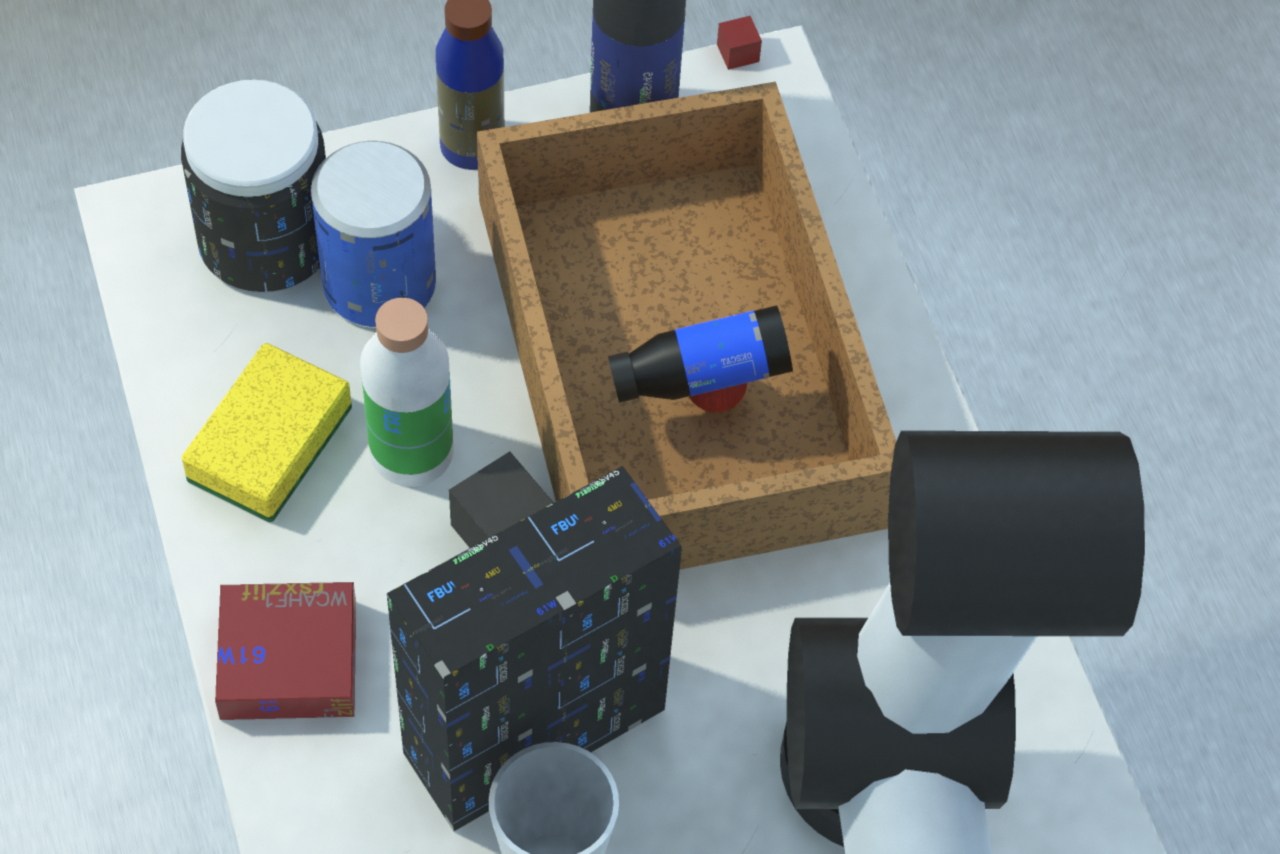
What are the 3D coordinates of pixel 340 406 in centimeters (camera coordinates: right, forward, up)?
(-18.8, 163.1, 1.3)

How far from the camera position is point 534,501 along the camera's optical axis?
61.86 inches

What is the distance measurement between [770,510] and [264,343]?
0.341 metres

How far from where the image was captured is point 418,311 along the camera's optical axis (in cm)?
151.4

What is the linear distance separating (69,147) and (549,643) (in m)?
1.507

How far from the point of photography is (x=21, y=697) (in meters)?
2.395

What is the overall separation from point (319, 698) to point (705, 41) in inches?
56.97

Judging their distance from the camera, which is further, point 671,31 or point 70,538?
point 70,538

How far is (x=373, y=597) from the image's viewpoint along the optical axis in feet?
5.202

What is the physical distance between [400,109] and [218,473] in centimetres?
122.4

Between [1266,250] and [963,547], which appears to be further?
[1266,250]

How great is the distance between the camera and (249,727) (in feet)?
5.047

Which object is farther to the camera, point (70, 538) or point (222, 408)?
point (70, 538)

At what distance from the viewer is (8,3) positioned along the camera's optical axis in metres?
2.814

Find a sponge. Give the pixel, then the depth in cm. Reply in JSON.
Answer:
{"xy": [267, 432], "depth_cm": 160.8}

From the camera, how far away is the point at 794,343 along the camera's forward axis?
168.8 cm

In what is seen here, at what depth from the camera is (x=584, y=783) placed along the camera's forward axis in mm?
1447

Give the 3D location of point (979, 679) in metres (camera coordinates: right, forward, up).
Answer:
(0.146, 1.118, -0.109)
